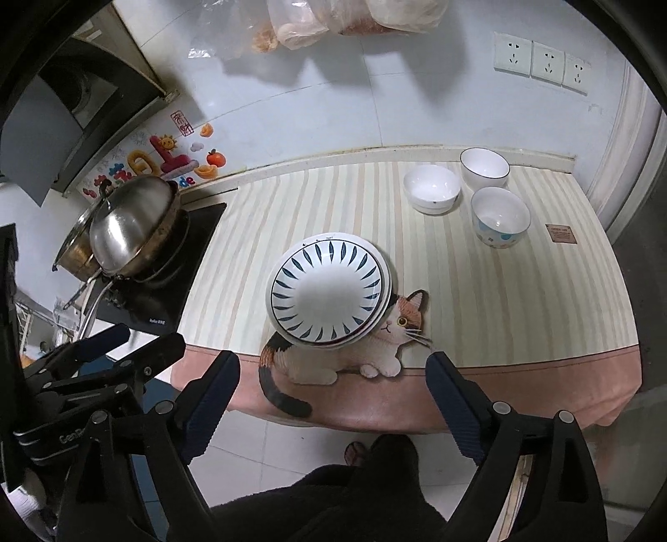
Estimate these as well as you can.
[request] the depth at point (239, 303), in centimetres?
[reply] 49.8 cm
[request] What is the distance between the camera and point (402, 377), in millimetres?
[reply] 356 mm
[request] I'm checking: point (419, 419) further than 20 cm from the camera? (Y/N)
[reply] Y
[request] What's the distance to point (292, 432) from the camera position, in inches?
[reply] 42.2 in
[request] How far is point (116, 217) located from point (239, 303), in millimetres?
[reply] 371 mm
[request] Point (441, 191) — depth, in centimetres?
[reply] 48.9 cm
